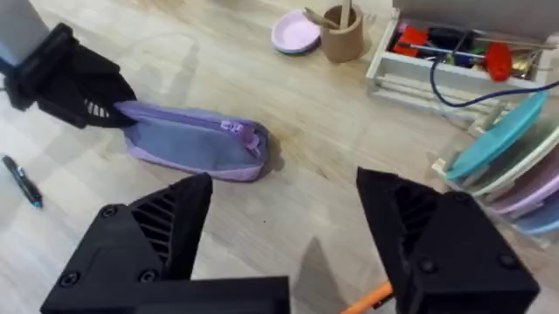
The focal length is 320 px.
distance between point (226, 38) and the dish rack @ (515, 166): 448 mm
camera-to-point (387, 40) distance: 412 mm
real distance point (83, 277) to point (387, 40): 410 mm
point (251, 44) vs the dish rack @ (515, 166) nearer: The dish rack @ (515, 166)
measured depth of point (316, 216): 384 mm
point (83, 277) depth estimate: 108 mm
viewer distance to point (24, 32): 342 mm
